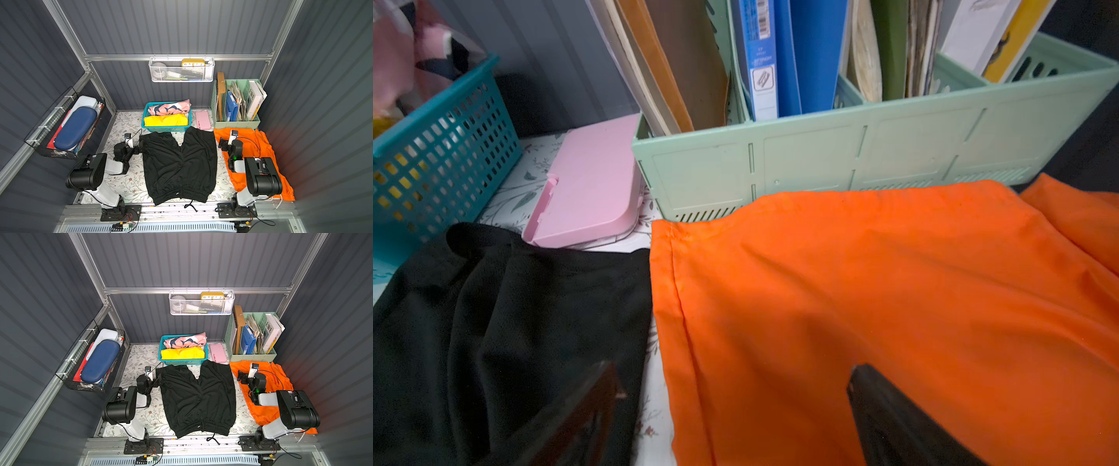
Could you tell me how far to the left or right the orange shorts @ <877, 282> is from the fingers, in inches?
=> right by 3.8 in
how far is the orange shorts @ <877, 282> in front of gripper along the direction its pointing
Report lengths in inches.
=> 3.4 in
